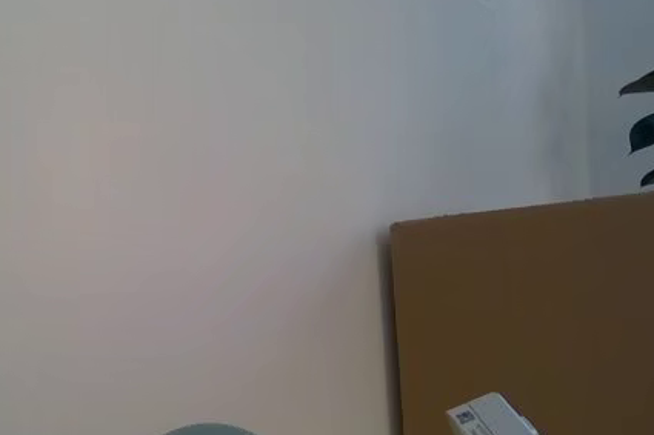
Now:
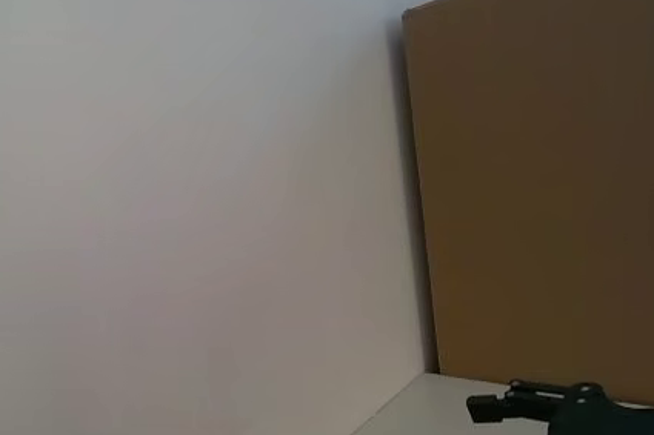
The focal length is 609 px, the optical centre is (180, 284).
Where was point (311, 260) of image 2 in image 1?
[298, 433]
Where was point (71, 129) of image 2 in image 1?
[110, 310]
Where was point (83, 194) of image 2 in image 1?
[112, 364]
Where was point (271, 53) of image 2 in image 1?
[279, 253]
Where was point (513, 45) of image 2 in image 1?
[481, 267]
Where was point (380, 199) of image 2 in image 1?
[363, 381]
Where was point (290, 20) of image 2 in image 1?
[296, 227]
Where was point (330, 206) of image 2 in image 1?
[318, 386]
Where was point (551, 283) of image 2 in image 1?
out of view
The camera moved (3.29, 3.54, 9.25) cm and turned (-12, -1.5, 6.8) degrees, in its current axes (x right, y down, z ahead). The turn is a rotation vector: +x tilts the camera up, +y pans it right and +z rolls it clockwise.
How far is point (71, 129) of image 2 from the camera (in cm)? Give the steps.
Same point in image 1: (110, 310)
Lens distortion: small
Corrected for the turn = (110, 310) rotated by (12, 1.5, -6.8) degrees = (121, 189)
Disparity in y = 189 - 129 = 60 px
Pixels from centre = 189 - 284 = -95 px
Depth = (focal length * move down - pixels from centre * move ahead) / disparity = (609 * 3.54 - (-95) * 9.25) / 60 = (2155.86 - (-878.75)) / 60 = 3034.61 / 60 = 50.6 cm
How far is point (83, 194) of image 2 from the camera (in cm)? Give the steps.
Same point in image 1: (112, 364)
Lens distortion: small
Corrected for the turn = (112, 364) rotated by (12, 1.5, -6.8) degrees = (131, 243)
Disparity in y = 243 - 194 = 49 px
Pixels from centre = 243 - 284 = -41 px
Depth = (focal length * move down - pixels from centre * move ahead) / disparity = (609 * 3.54 - (-41) * 9.25) / 49 = (2155.86 - (-379.25)) / 49 = 2535.11 / 49 = 51.7 cm
